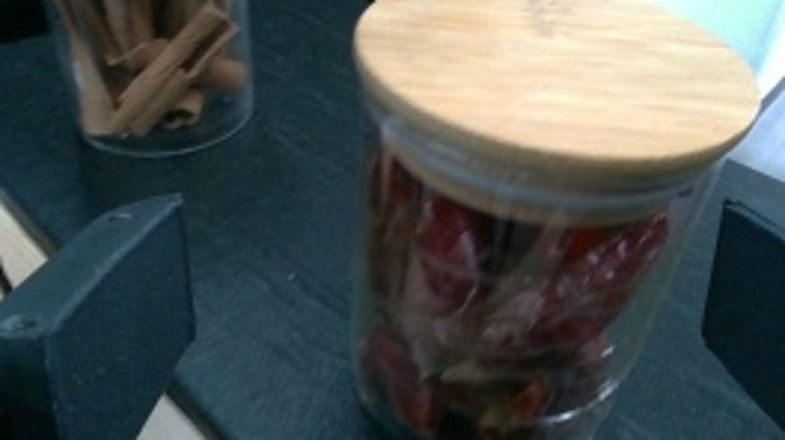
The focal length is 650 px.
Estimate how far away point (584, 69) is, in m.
0.11
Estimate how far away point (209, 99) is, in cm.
22.1
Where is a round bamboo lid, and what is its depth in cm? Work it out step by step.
Pixel: (542, 72)
Edge pixels: (358, 26), (745, 132)
Span in pixels = sqrt((745 - 358)^2 + (132 - 26)^2) = 401 px
Physical span ≈ 6.4 cm
Depth = focal length * physical span / span in pixels = 650 * 6.4 / 401 = 10.4 cm
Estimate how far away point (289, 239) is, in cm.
19.2
